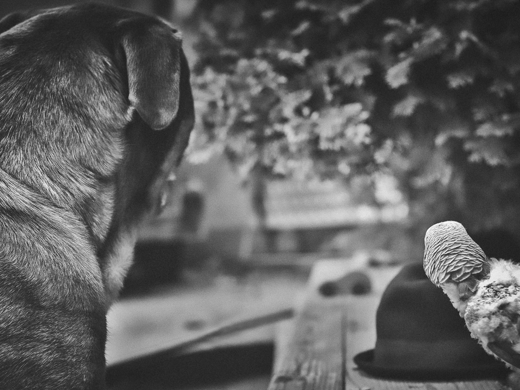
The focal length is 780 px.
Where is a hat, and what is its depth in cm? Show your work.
Position in the image: (423, 335)
Edge pixels: (380, 304), (499, 377)
Apparent span = sqrt((499 - 380)^2 + (377 - 304)^2) = 140 px
Actual span: about 17.5 cm
Depth = focal length * actual span / apparent span = 780 * 17.5 / 140 = 97.5 cm
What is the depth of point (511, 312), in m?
0.78
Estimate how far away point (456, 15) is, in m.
1.17
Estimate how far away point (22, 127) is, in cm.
89.7
